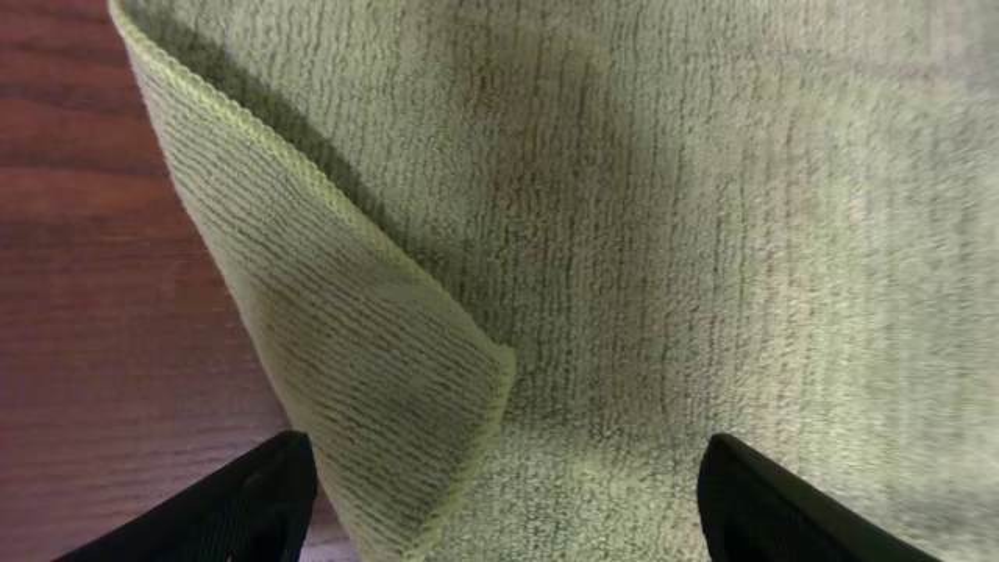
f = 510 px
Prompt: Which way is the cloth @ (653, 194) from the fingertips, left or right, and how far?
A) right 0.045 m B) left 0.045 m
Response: A

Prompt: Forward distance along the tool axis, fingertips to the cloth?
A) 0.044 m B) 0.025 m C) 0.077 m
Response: C

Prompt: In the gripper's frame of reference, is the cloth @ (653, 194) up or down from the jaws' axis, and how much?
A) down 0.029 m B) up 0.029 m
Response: B

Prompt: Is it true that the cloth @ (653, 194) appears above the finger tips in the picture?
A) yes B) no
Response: A

